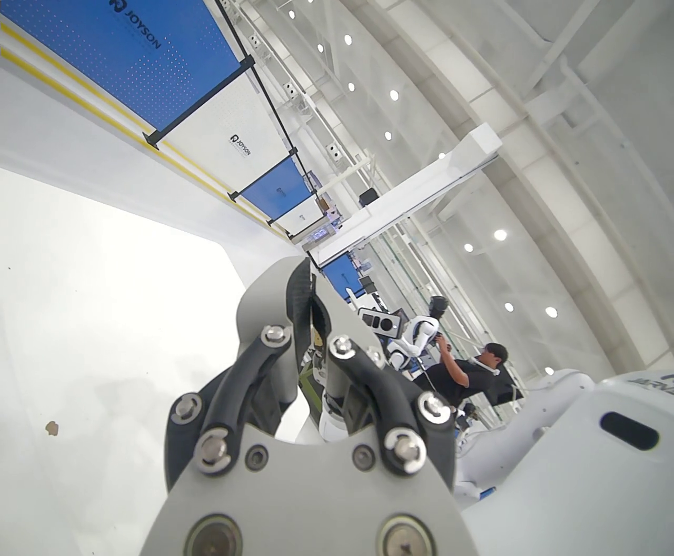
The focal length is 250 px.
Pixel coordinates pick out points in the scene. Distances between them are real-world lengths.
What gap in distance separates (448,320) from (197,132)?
7.510m

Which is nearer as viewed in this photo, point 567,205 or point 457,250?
point 567,205

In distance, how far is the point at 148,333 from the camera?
0.389m

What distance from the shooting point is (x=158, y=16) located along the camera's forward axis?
141.1cm

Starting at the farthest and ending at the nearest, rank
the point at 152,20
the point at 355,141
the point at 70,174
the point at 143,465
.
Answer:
the point at 355,141 → the point at 152,20 → the point at 70,174 → the point at 143,465

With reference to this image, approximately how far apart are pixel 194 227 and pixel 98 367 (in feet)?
6.769

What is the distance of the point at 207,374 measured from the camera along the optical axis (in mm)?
457

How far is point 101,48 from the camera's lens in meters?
1.396

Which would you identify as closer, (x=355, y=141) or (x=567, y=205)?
(x=567, y=205)

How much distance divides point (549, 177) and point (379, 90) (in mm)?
4174

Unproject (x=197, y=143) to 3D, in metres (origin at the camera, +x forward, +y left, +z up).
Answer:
(2.514, 1.242, 1.405)

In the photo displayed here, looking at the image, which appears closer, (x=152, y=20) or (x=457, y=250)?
(x=152, y=20)

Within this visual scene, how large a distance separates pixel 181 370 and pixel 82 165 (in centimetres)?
157.1

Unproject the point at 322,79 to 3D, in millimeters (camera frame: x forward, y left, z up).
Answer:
(6839, -96, 5654)

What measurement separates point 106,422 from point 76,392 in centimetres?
4.7

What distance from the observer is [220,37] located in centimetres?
173.7

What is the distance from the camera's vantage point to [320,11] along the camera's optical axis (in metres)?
6.026

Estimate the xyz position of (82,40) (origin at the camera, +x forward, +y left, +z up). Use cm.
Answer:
(129.2, 142.5, 144.8)

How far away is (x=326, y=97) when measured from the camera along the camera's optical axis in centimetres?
694.1

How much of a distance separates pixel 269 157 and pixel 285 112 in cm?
456.9

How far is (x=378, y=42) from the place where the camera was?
5562 millimetres

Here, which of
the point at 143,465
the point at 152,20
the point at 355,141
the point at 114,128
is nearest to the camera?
the point at 143,465

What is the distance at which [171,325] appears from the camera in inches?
17.47
